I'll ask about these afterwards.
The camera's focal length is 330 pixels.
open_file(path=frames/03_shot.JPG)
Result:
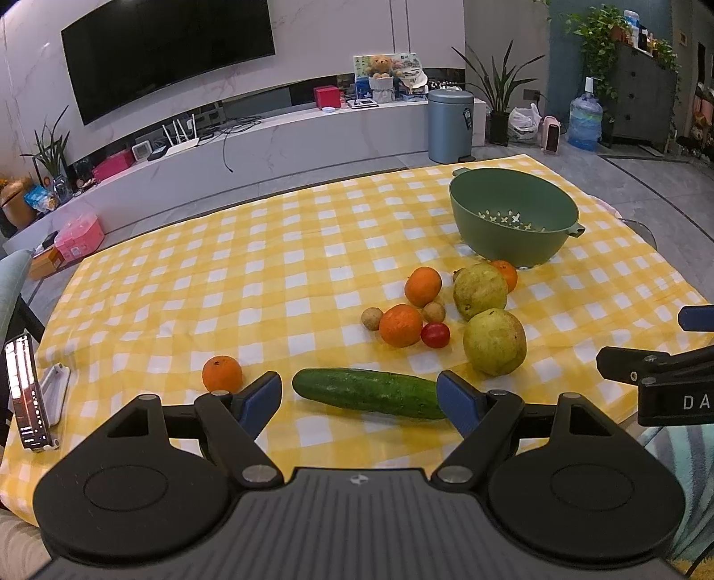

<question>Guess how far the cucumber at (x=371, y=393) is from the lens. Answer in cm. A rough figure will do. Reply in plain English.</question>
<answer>The depth of the cucumber at (x=371, y=393) is 28 centimeters.</answer>
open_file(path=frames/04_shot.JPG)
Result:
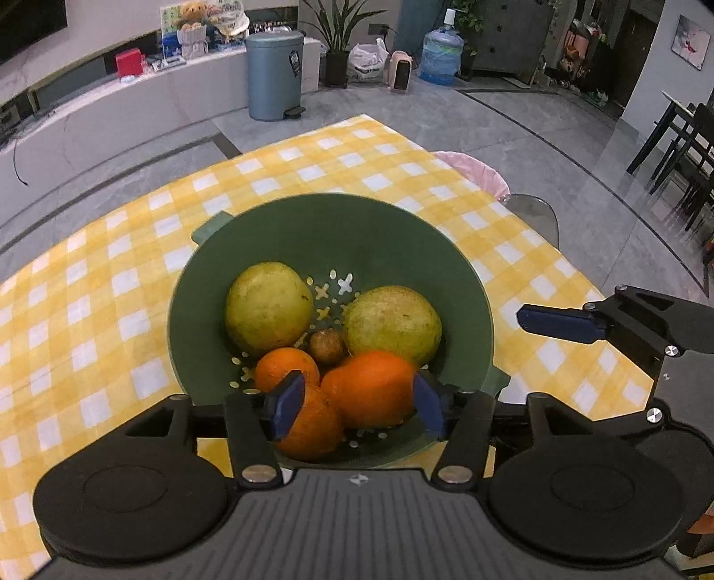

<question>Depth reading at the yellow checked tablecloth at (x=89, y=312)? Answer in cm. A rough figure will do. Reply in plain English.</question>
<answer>In camera coordinates, the yellow checked tablecloth at (x=89, y=312) has a depth of 24 centimeters.</answer>
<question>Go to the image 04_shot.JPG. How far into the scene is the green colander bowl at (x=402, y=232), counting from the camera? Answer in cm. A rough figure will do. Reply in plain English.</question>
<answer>Looking through the camera, the green colander bowl at (x=402, y=232) is about 25 centimeters away.</answer>
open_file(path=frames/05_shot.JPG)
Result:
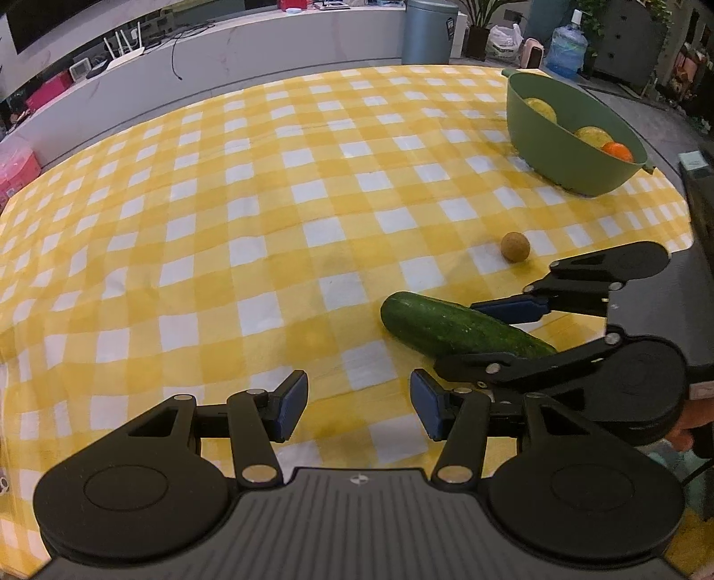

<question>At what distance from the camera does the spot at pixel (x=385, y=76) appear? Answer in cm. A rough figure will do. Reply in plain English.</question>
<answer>The camera is separated from the spot at pixel (x=385, y=76) by 44 centimeters.</answer>
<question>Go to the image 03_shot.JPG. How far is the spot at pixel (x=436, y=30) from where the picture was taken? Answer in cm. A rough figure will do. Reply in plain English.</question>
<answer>The spot at pixel (x=436, y=30) sits 150 centimeters from the camera.</answer>
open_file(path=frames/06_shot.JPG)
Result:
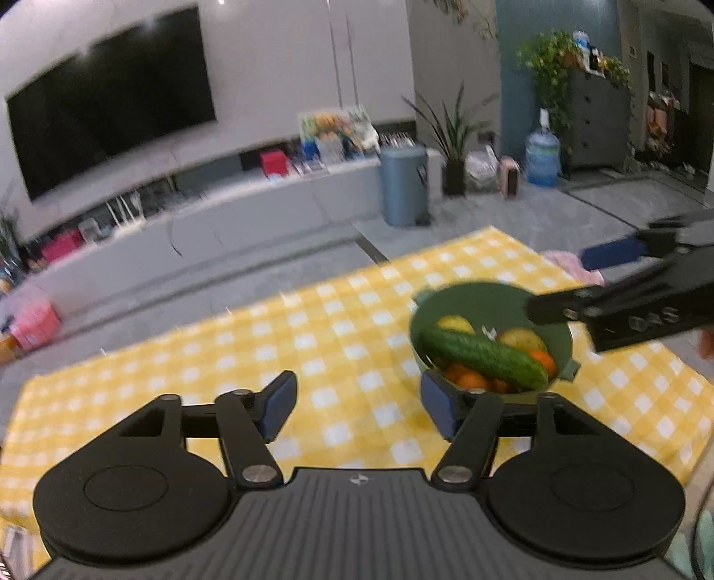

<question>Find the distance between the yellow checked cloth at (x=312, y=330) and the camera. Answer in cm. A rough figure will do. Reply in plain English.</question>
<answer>The distance from the camera to the yellow checked cloth at (x=312, y=330) is 50 centimeters.</answer>
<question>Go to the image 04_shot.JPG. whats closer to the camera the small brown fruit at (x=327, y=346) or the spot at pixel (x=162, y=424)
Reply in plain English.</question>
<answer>Measured from the camera, the closer of the small brown fruit at (x=327, y=346) and the spot at pixel (x=162, y=424) is the spot at pixel (x=162, y=424).</answer>
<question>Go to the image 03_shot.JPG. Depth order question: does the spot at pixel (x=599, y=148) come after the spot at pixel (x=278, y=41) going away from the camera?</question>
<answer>yes</answer>
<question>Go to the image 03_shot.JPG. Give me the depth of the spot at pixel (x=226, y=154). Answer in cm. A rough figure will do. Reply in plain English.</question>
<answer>The range from the camera to the spot at pixel (x=226, y=154) is 154 centimeters.</answer>
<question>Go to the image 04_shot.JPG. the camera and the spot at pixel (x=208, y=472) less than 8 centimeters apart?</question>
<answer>yes</answer>
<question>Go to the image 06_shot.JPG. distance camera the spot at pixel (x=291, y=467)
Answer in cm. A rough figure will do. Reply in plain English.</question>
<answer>From where the picture was taken, the spot at pixel (x=291, y=467) is about 32 centimeters away.</answer>
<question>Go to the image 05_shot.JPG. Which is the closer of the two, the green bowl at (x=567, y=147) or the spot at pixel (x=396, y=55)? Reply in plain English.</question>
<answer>Out of the green bowl at (x=567, y=147) and the spot at pixel (x=396, y=55), closest to the camera is the green bowl at (x=567, y=147).</answer>
